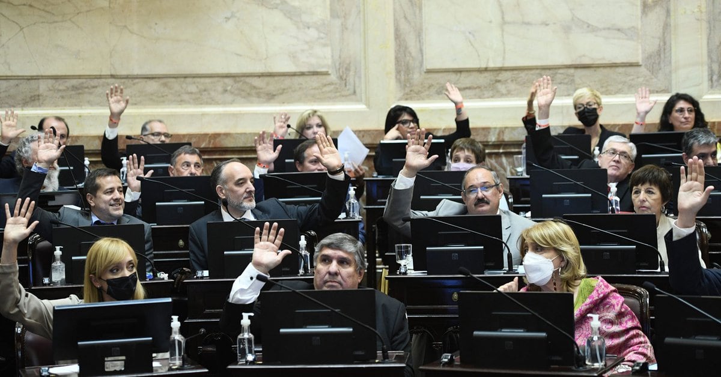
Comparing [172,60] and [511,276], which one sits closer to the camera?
[511,276]

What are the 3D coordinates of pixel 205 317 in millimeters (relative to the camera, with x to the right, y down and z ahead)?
(-803, 670, 10000)

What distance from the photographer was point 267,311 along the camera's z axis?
755 centimetres

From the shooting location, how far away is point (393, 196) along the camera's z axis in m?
11.0

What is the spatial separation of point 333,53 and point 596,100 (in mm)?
3175

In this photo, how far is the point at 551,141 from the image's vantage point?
14.0 metres

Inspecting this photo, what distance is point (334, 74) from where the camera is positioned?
58.5ft

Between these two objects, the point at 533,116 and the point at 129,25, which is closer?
the point at 533,116

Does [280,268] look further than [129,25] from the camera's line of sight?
No

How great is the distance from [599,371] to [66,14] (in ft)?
38.0

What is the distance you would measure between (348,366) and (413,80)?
413 inches

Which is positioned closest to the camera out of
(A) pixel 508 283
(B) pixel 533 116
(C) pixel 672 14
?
(A) pixel 508 283

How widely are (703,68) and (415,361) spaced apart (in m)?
8.14

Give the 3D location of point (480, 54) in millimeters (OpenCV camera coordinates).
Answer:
(1098, -1218, 17625)

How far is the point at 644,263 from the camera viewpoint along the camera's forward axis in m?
9.90

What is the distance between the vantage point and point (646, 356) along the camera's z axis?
25.5ft

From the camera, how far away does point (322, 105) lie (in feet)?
58.2

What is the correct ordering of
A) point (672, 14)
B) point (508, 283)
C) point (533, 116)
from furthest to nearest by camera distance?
point (672, 14) > point (533, 116) > point (508, 283)

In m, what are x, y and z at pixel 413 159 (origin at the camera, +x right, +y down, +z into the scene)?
(0.30, -0.16, 10.93)

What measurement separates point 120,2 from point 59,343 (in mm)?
10581

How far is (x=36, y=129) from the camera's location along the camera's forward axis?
1466 cm

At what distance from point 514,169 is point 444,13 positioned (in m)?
1.58

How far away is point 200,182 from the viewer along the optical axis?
12.5 m
